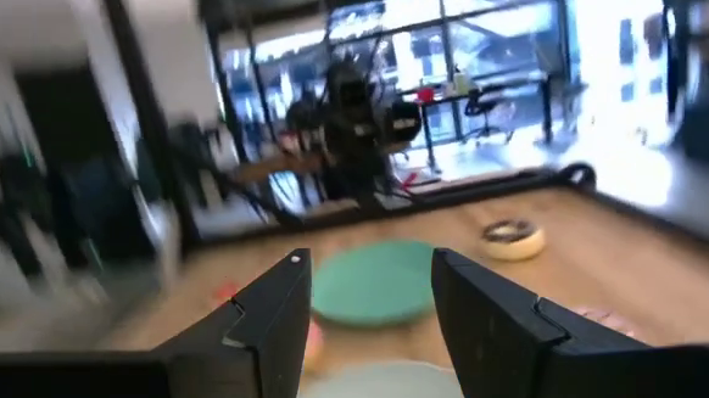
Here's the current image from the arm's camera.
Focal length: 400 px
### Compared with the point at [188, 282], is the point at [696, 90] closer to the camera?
No.

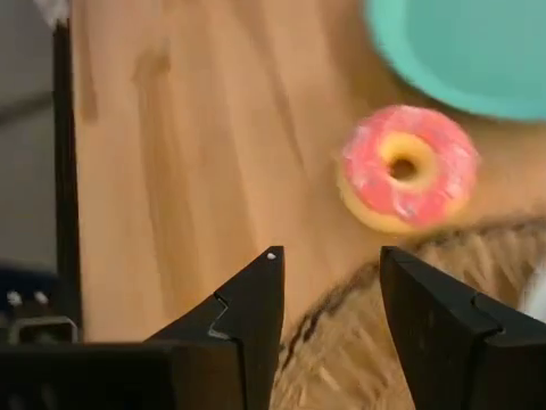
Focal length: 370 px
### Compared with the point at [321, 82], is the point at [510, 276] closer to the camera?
Yes.

